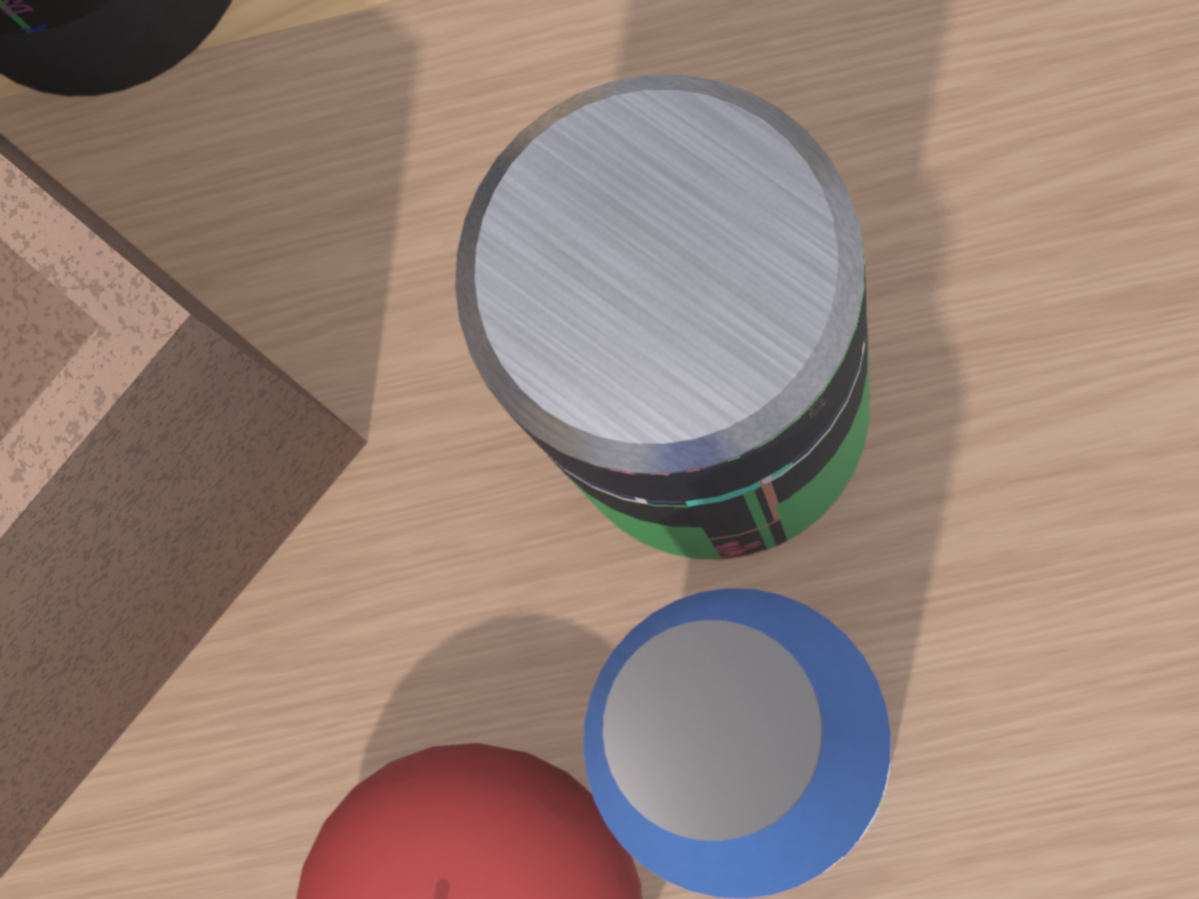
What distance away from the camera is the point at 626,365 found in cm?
32.9

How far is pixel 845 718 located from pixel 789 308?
2.53 inches

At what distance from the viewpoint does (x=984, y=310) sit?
0.446 meters

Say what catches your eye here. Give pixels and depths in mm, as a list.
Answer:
- can [674,311]: 329 mm

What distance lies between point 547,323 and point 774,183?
4.2 centimetres

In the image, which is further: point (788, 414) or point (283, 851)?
point (283, 851)

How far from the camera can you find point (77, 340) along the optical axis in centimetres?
46.9

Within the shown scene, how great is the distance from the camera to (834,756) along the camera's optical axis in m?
0.308

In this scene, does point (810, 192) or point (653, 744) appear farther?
point (810, 192)

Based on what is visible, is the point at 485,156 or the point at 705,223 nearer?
the point at 705,223

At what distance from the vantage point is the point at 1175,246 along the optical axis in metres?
0.443

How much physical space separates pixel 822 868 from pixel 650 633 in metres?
0.045

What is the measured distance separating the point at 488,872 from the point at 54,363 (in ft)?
0.548

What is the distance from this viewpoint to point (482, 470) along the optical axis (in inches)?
17.91

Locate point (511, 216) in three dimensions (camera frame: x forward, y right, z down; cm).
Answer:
(33.6, -1.4, -3.7)

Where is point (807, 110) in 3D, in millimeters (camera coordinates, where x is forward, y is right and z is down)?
(459, 46, -75)

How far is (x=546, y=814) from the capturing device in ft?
1.276

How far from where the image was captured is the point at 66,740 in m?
0.429
